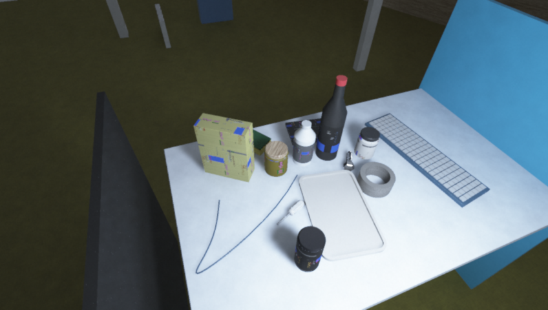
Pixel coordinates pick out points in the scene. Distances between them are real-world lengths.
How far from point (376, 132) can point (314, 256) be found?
0.49 meters

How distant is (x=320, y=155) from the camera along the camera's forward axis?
98.5cm

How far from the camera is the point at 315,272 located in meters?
0.73

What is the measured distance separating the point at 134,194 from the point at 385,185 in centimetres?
74.2

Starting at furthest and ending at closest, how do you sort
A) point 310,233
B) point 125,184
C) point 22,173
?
point 22,173 > point 125,184 > point 310,233

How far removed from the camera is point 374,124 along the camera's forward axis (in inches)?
43.56

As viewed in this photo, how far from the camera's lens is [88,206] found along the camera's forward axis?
1.61m

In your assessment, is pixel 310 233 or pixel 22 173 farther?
pixel 22 173

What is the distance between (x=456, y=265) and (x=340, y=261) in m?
0.30

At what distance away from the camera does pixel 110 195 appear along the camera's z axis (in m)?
0.63

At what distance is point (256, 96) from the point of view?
7.722 feet

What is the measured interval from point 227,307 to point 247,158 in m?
0.39

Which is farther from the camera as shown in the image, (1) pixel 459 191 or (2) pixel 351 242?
(1) pixel 459 191

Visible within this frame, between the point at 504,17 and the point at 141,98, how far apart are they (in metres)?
2.28

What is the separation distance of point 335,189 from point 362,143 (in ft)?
0.60

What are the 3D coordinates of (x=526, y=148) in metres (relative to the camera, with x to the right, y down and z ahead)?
(0.842, -0.020, 0.959)

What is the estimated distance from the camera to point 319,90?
2431 millimetres

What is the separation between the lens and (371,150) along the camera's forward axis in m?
0.96

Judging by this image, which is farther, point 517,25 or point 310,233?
point 517,25

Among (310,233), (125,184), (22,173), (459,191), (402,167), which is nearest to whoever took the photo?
(310,233)

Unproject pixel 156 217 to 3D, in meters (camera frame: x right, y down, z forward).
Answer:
(-0.440, 0.235, 1.071)

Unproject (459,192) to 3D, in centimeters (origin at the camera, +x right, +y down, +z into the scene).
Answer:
(57.3, 11.7, 88.6)

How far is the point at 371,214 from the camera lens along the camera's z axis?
834mm
